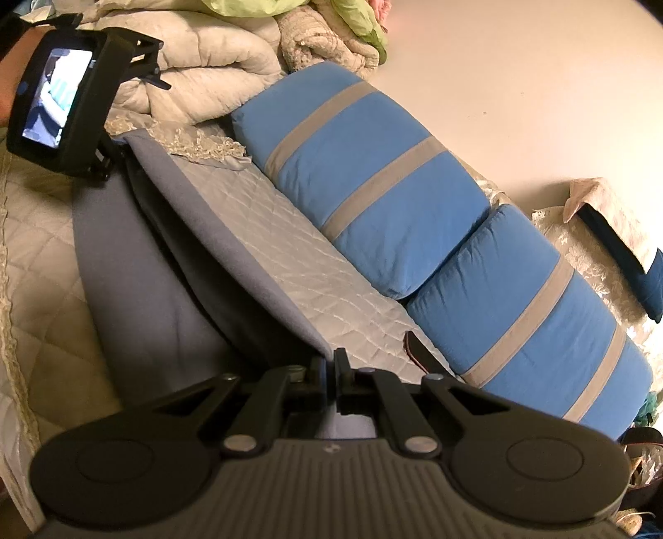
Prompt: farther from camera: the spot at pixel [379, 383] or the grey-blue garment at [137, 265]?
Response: the grey-blue garment at [137, 265]

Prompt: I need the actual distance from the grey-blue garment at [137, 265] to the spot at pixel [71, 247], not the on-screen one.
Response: 70 mm

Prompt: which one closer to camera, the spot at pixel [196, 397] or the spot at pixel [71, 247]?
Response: the spot at pixel [196, 397]

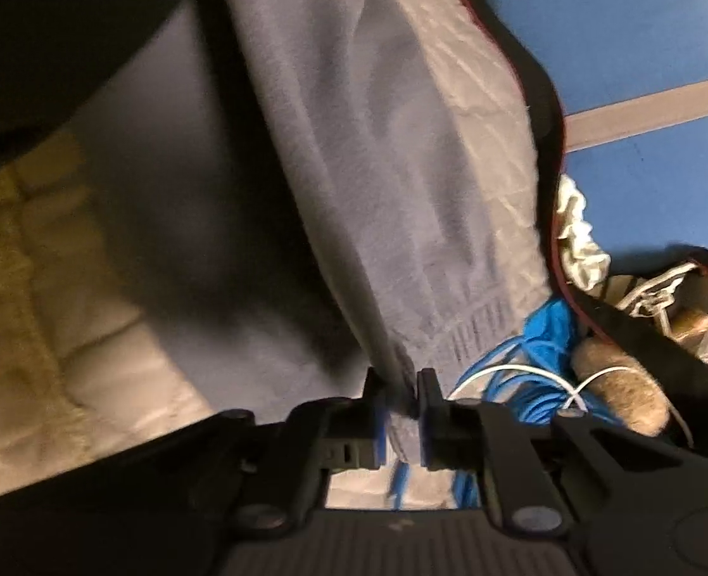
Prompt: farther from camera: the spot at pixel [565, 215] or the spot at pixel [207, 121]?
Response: the spot at pixel [565, 215]

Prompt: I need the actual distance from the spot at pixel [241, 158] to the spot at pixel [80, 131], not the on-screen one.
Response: 62 mm

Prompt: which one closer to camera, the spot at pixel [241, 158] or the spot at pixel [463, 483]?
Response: the spot at pixel [241, 158]

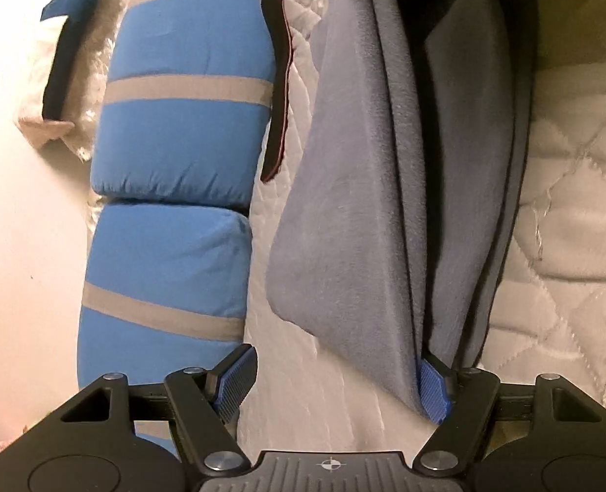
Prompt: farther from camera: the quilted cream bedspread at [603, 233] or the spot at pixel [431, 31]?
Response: the spot at pixel [431, 31]

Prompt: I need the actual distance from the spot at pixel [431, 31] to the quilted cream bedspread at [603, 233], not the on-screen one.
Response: 121 mm

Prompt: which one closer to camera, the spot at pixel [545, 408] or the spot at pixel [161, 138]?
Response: the spot at pixel [545, 408]

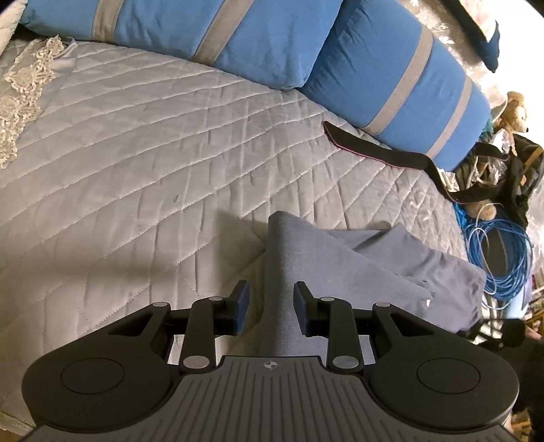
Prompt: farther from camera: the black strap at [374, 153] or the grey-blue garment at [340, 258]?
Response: the black strap

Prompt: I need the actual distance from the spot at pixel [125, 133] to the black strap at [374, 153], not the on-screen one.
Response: 483 mm

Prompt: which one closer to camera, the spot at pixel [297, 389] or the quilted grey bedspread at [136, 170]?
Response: the spot at pixel [297, 389]

